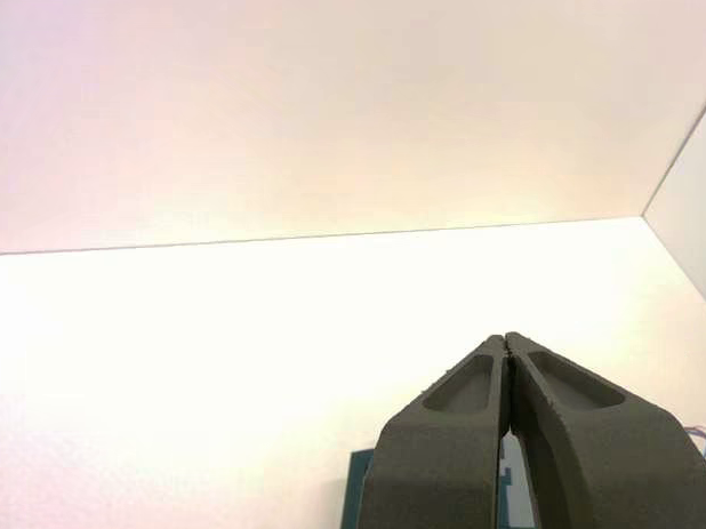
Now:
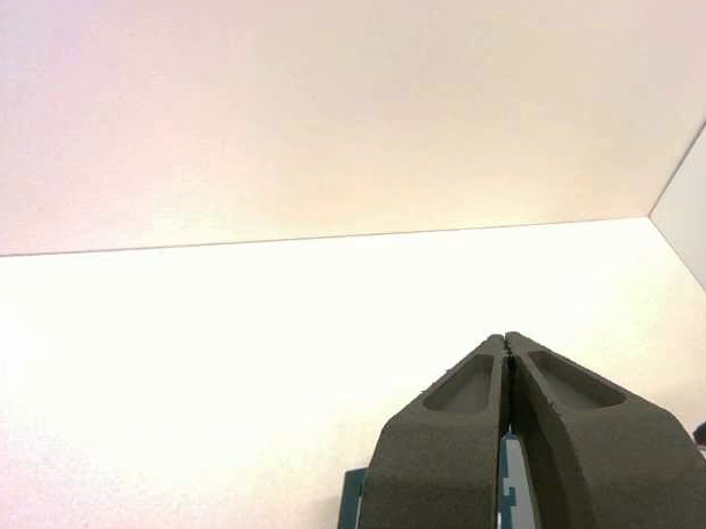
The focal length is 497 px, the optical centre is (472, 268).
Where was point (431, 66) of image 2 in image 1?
[431, 69]
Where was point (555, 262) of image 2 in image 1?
[552, 258]
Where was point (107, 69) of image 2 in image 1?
[123, 72]
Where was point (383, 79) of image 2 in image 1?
[385, 81]
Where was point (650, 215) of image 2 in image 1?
[644, 214]
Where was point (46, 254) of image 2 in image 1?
[60, 250]
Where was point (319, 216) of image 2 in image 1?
[323, 214]
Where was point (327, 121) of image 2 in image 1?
[331, 122]
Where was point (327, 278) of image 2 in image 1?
[330, 273]
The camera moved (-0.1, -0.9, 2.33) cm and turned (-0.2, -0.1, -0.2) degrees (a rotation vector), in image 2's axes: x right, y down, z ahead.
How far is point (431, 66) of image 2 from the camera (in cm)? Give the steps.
In image 1: (431, 69)
Lens distortion: small
With the camera's turn undone = (431, 69) rotated by (0.2, 0.1, 0.2) degrees = (433, 67)
Parallax in x = 433 - 431 = 2 px, too small to triangulate
Depth by eye ≈ 58.3 cm
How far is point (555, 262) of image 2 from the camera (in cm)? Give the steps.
In image 1: (552, 258)
Lens distortion: small
With the camera's turn undone = (552, 258) rotated by (0.2, 0.1, 0.2) degrees = (553, 257)
Parallax in y = 257 - 262 = -5 px, too small to triangulate
Depth by eye ≈ 81.7 cm
